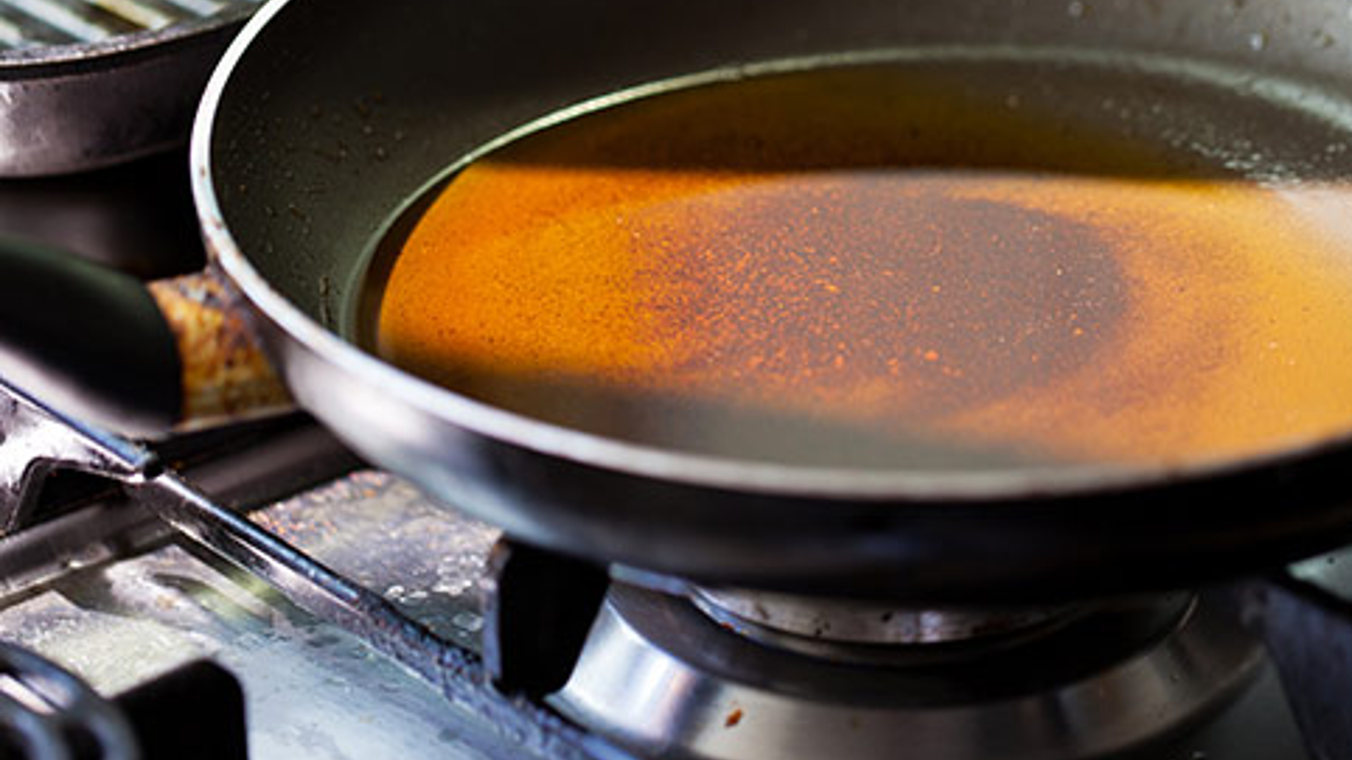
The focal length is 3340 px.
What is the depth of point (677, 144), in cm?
62.8
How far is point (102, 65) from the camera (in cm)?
60.6
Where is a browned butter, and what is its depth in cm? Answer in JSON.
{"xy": [924, 273], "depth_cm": 58.0}
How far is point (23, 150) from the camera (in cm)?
60.7
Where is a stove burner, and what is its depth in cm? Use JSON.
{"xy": [865, 623], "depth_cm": 53.2}
